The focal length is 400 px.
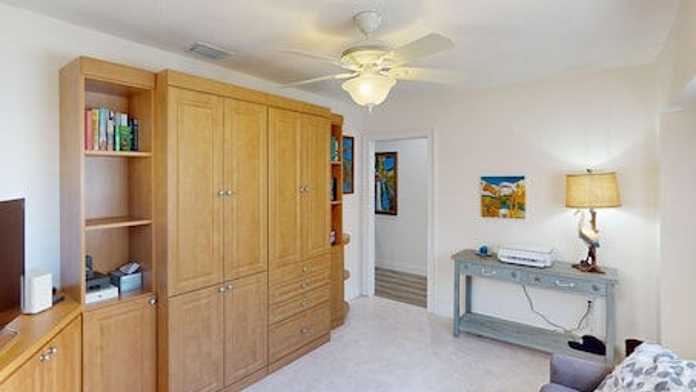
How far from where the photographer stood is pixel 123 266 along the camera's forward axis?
2447mm

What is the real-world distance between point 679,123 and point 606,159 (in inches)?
33.4

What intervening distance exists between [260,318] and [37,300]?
4.44 ft

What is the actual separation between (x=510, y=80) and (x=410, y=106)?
111 cm

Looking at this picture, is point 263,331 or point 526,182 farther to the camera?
point 526,182

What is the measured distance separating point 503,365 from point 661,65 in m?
2.44

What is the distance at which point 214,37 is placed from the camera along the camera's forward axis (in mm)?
2600

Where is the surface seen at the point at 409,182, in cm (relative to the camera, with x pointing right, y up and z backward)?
(98, 21, -640)

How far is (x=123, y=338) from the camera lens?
215 cm

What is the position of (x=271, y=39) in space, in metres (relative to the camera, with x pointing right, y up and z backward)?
(-0.50, 1.01, -2.62)

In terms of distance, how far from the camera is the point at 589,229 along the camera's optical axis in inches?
129

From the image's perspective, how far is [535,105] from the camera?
12.2ft

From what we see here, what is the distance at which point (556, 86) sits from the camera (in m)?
3.60

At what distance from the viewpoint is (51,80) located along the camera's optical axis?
2.28m

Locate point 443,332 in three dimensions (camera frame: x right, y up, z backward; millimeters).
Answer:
(921, -1331, -3786)

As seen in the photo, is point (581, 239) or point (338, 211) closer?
point (581, 239)

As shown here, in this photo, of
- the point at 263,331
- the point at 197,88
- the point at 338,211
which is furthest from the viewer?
the point at 338,211

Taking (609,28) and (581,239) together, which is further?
(581,239)

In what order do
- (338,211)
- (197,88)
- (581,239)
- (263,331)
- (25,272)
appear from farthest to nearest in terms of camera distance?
(338,211) → (581,239) → (263,331) → (197,88) → (25,272)

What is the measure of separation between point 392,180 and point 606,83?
3523 millimetres

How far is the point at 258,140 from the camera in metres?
2.81

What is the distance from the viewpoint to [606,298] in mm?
3063

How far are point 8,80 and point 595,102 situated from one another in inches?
162
